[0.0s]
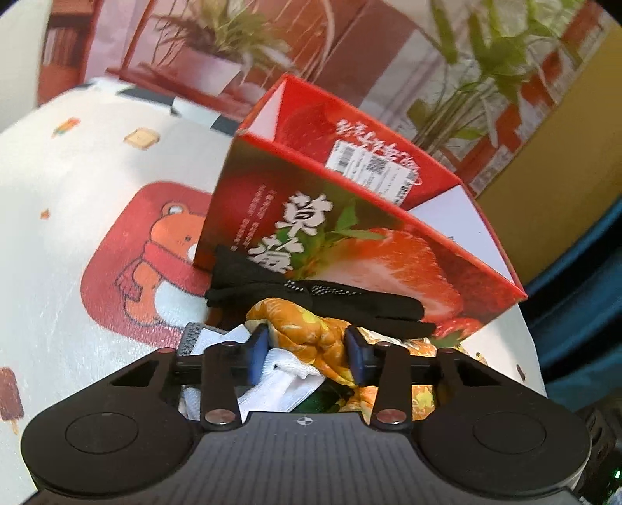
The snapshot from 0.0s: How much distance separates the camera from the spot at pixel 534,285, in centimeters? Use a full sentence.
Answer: The z-distance from the camera to the spot at pixel 534,285 is 61.2 cm.
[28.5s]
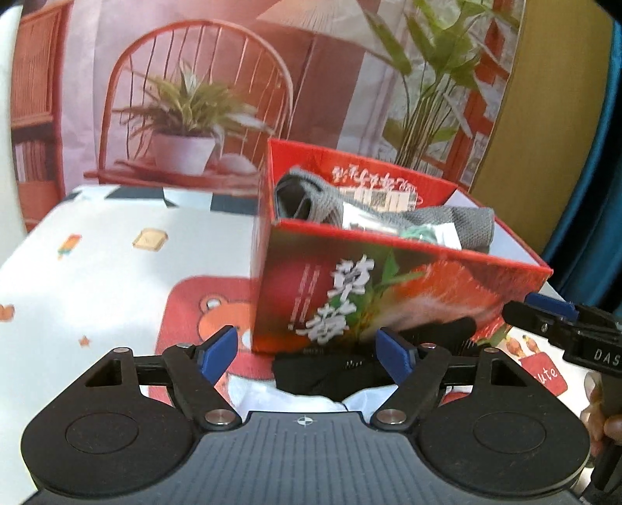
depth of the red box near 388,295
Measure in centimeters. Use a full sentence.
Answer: The depth at the red box near 388,295 is 21.4 cm.
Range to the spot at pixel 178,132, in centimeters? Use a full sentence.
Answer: From the viewpoint of this photo, the spot at pixel 178,132 is 51.9 cm away.
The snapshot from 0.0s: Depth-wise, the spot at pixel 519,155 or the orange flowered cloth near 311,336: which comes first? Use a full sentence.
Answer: From the camera's viewpoint, the closer of the spot at pixel 519,155 and the orange flowered cloth near 311,336 is the orange flowered cloth near 311,336.
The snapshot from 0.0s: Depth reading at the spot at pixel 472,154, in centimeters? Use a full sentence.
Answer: The camera sees the spot at pixel 472,154 at a depth of 58.4 cm.
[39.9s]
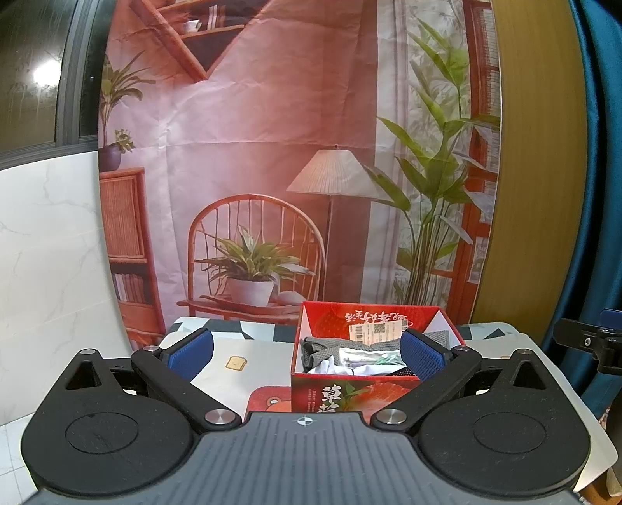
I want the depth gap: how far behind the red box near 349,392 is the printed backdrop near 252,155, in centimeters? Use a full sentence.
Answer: From the camera, the printed backdrop near 252,155 is more distant than the red box near 349,392 by 32.5 cm.
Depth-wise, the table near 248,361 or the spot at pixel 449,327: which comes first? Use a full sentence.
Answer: Between the table near 248,361 and the spot at pixel 449,327, the one that comes first in depth is the spot at pixel 449,327.
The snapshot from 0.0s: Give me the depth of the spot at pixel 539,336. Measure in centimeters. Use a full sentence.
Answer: Along the camera's viewing axis, the spot at pixel 539,336 is 51.6 cm out.
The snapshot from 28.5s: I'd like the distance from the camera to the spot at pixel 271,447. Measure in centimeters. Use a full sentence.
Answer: In camera coordinates, the spot at pixel 271,447 has a depth of 5.0 cm.
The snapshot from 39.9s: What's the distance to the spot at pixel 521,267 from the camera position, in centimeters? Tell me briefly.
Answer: The depth of the spot at pixel 521,267 is 71.1 cm.
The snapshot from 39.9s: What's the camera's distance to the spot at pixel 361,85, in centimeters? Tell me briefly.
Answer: The spot at pixel 361,85 sits 64.3 cm from the camera.
